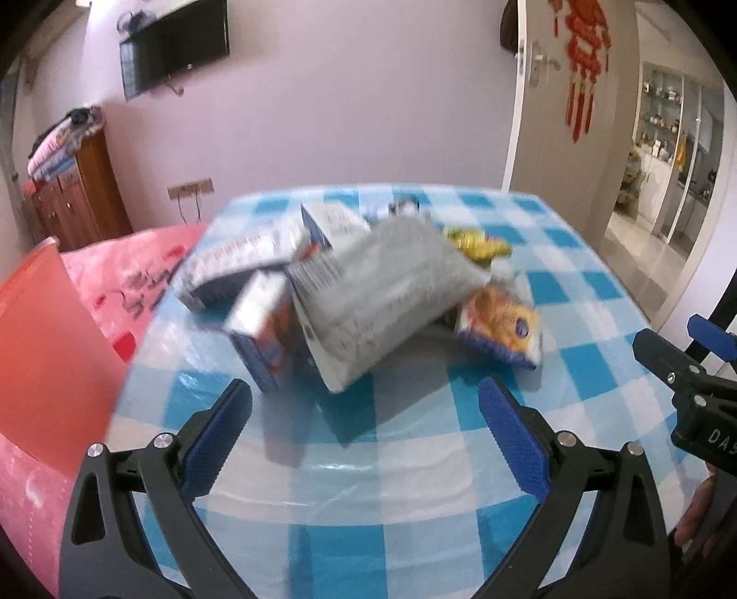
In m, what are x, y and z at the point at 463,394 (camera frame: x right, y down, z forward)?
(0.072, 0.067, 0.189)

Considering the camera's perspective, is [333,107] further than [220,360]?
Yes

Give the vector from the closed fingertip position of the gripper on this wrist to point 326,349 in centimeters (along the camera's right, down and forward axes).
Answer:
(-2.2, -0.6, 3.7)

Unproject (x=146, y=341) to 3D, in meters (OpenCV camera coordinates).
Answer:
(-0.219, 0.040, 0.220)

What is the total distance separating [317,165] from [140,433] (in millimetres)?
1435

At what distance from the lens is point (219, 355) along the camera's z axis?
21.5cm

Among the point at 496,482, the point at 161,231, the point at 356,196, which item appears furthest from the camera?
the point at 161,231

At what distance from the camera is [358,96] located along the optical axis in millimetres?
1085

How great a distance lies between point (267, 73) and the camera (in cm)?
97.3

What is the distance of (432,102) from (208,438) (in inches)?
58.10

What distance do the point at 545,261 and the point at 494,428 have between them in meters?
0.30

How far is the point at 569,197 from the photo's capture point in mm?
1092

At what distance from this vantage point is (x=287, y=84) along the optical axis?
3.365ft

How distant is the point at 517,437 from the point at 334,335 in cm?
11.9

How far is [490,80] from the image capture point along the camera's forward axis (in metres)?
0.97

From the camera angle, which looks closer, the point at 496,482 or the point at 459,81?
the point at 496,482

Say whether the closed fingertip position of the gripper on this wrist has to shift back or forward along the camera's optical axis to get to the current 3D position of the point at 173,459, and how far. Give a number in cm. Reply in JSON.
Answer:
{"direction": "back", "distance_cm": 7.3}

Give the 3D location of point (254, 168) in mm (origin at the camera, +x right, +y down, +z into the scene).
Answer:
(-595, -717, 1331)

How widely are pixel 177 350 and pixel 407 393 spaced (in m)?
0.20

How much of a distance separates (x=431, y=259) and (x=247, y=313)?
0.426ft

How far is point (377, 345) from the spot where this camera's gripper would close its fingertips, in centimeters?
4.1

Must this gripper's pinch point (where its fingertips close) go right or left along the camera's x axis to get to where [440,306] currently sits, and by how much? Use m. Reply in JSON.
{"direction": "right", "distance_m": 0.052}

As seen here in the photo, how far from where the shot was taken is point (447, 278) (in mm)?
194

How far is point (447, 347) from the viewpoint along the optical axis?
0.722ft

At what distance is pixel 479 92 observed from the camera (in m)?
1.02

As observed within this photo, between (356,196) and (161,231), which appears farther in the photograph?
(161,231)

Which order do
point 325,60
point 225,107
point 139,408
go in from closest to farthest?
1. point 139,408
2. point 325,60
3. point 225,107
